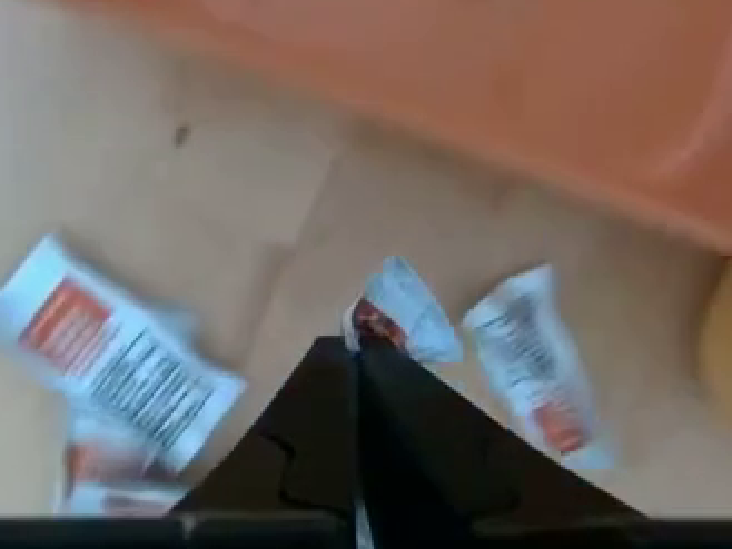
At what distance from the camera does the point at 223,343 appear in cm?
Answer: 18.5
At what distance from the camera does the point at 434,385 appear in cm?
Answer: 8.9
At what distance from the camera does the point at 619,41 appear in cm?
Answer: 19.4
